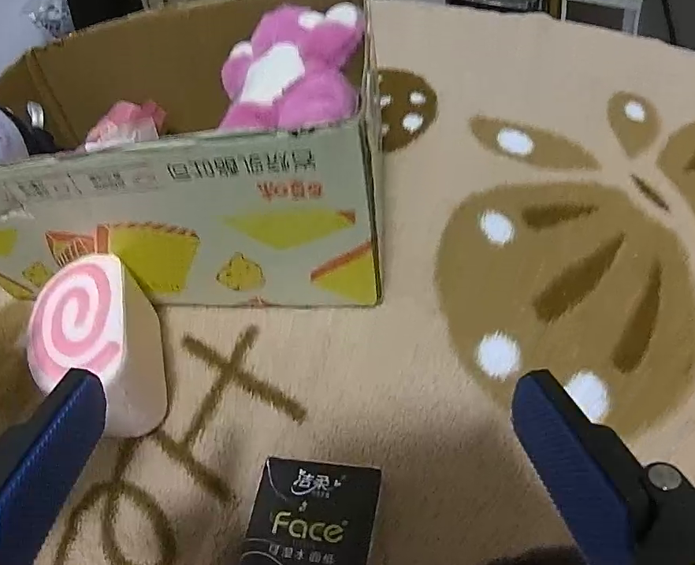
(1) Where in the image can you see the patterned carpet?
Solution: 587,89
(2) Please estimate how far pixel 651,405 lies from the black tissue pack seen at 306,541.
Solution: 6.3 inches
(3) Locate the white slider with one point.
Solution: I'd need a view that shows the white slider, and this one doesn't.
